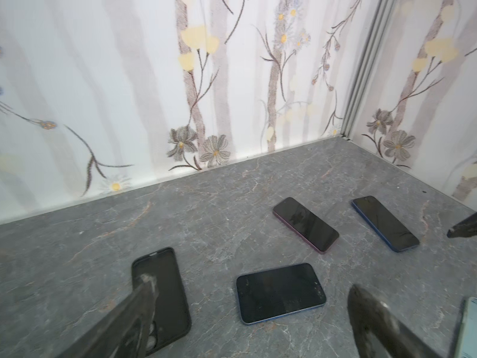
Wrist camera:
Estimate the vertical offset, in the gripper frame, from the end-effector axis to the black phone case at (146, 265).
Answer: 212 mm down
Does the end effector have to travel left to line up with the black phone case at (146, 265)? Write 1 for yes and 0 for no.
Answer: 1
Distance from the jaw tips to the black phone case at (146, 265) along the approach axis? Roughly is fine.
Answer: about 200 mm
